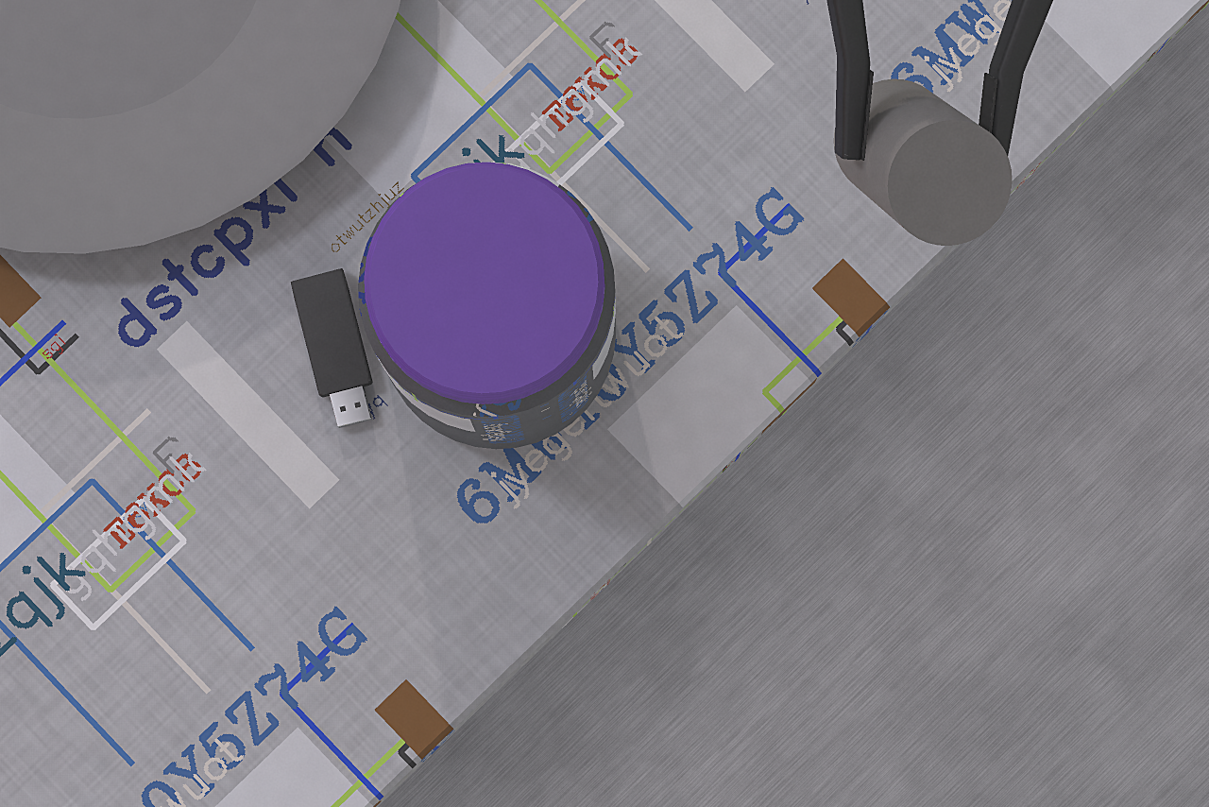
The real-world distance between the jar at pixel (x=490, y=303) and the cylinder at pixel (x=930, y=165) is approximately 25.5 centimetres.
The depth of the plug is 121.3 centimetres.
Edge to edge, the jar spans 8.1 centimetres.
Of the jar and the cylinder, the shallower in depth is the cylinder.
